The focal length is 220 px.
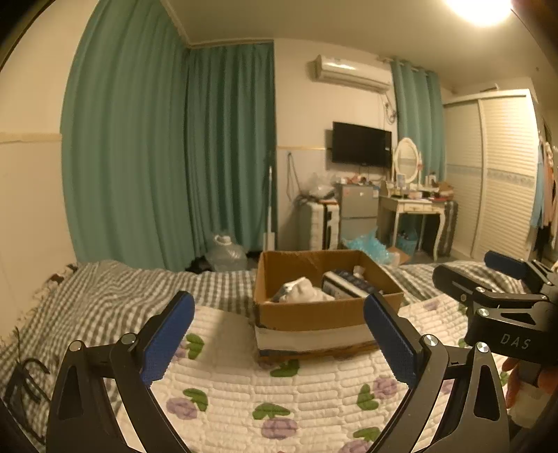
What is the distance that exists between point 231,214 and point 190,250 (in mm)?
546

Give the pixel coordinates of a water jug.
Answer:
(224, 256)

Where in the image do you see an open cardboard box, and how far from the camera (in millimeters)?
[313,315], 253 millimeters

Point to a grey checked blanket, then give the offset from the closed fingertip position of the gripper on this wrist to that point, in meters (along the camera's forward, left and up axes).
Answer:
[105,296], offset (0.199, 0.357, -0.093)

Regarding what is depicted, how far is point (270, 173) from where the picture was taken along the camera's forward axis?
206.0 cm

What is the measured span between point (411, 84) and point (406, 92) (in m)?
0.150

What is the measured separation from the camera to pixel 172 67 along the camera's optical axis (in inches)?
49.98

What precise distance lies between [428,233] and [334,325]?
2.541m

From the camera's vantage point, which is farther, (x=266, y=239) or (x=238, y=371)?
(x=266, y=239)

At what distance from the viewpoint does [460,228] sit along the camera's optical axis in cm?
189.9

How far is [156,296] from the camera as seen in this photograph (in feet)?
1.373

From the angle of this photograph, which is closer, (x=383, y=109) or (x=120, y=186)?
(x=120, y=186)

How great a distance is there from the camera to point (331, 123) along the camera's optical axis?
192.4 centimetres

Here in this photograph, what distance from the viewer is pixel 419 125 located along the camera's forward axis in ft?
6.216

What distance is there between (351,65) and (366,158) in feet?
3.389

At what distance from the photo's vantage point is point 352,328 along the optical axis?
265 mm

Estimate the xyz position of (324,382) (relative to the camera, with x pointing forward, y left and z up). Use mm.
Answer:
(256, -70, -217)

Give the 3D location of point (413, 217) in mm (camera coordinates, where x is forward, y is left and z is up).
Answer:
(2117, -1570, 199)

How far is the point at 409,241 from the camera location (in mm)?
1870

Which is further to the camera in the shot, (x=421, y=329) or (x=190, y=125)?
(x=190, y=125)
